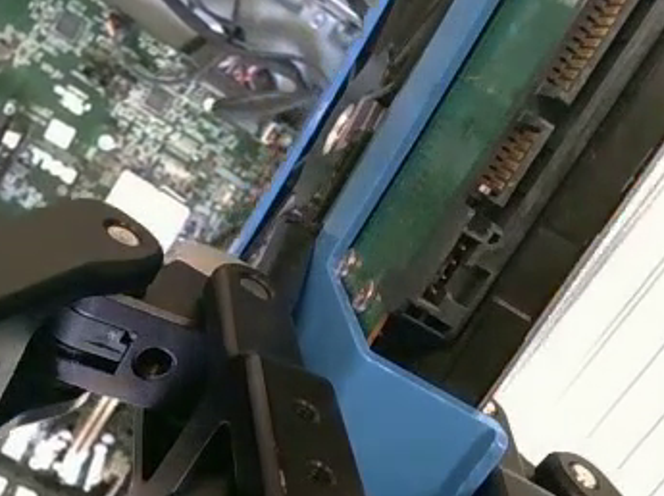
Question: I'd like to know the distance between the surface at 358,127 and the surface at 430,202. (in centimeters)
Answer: ~4.8 cm.

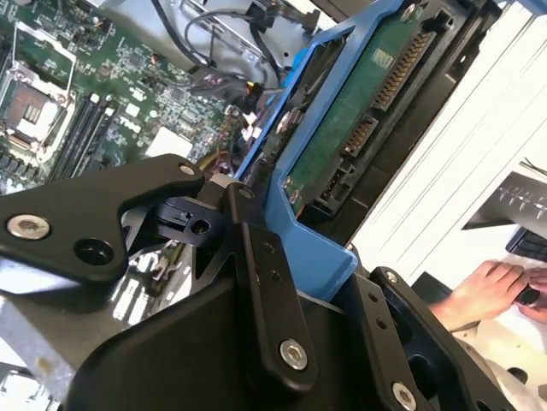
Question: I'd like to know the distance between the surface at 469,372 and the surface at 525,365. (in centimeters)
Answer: ~141.5 cm.

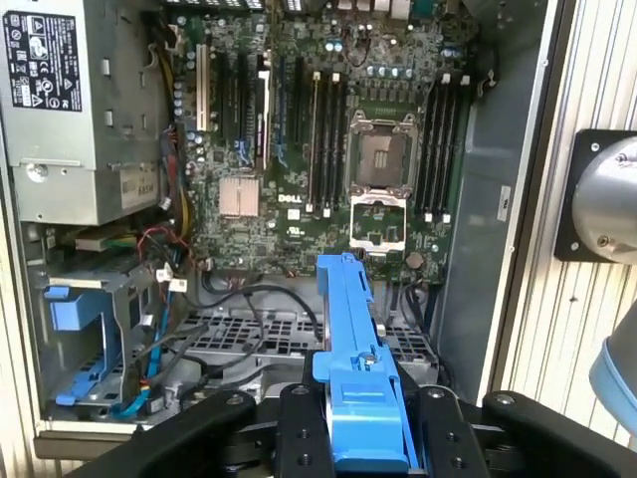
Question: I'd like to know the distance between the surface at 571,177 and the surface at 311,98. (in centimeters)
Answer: ~33.2 cm.

